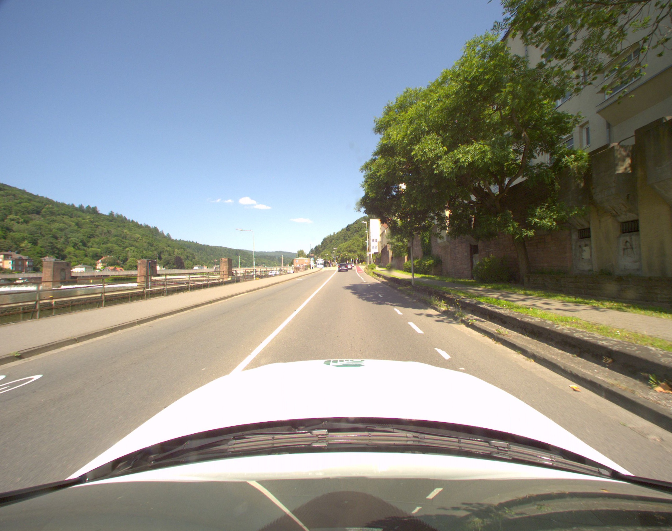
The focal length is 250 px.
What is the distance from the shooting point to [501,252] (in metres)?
13.5

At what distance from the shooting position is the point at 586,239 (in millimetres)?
8964

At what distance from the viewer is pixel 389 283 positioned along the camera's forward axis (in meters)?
17.0

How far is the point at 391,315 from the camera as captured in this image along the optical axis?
7.13m

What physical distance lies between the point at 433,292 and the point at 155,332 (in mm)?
9041

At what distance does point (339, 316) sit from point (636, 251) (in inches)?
356

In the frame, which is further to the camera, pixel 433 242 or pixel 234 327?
pixel 433 242

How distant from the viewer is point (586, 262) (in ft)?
29.5

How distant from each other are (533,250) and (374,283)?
998 cm

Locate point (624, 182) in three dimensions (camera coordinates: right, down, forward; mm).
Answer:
(8324, -2358, 7364)

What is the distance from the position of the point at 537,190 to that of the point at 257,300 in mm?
13276

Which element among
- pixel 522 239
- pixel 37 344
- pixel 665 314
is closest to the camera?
pixel 665 314

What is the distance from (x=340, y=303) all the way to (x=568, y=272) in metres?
7.99

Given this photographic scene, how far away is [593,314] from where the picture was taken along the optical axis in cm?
519

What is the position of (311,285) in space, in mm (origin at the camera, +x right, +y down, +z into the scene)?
(-2101, 1558, 18219)

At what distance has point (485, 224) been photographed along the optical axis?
10.2 meters

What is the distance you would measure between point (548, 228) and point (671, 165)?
3490 millimetres

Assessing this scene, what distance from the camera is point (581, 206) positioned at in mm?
8418

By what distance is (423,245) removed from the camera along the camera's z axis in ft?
84.6

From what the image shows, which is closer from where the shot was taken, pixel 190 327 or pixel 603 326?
pixel 603 326

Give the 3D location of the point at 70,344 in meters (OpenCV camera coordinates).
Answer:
(-5.94, 1.75, 5.53)

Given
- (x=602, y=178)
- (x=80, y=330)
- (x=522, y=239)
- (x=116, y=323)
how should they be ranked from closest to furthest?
(x=80, y=330) → (x=116, y=323) → (x=602, y=178) → (x=522, y=239)

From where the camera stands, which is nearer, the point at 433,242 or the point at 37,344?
the point at 37,344
